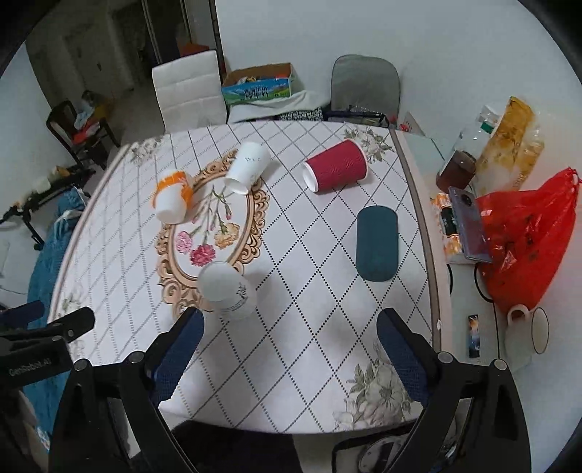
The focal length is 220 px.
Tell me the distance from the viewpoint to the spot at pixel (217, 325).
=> 32.2 cm
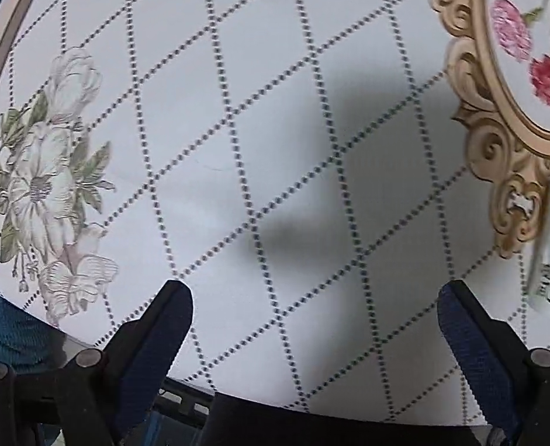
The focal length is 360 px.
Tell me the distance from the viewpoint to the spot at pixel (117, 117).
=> 21.1 cm
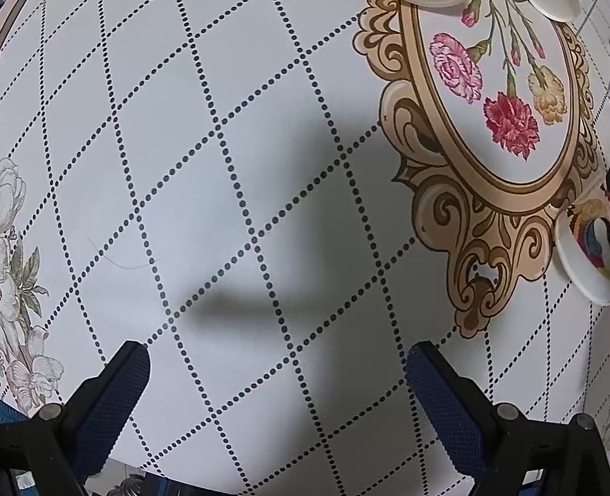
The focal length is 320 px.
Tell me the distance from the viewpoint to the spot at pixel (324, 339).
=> 16.8 cm
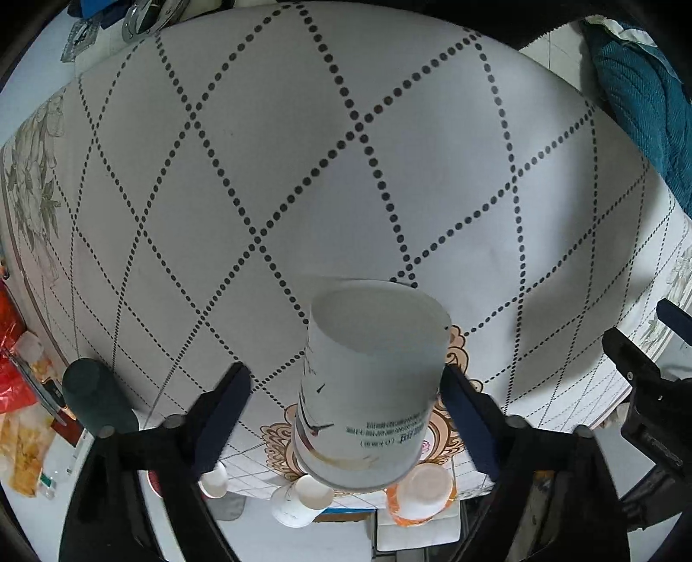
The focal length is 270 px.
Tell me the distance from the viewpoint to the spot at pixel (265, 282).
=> 15.3 cm
